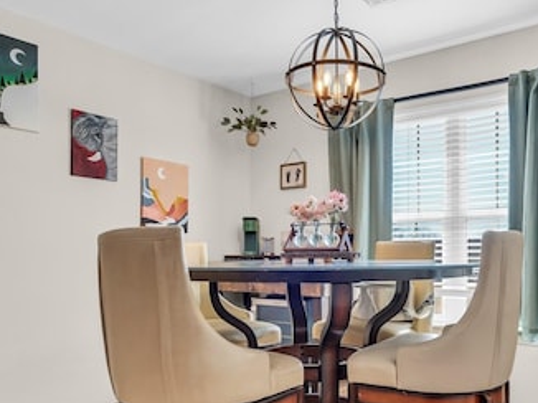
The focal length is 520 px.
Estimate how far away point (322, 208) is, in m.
2.330
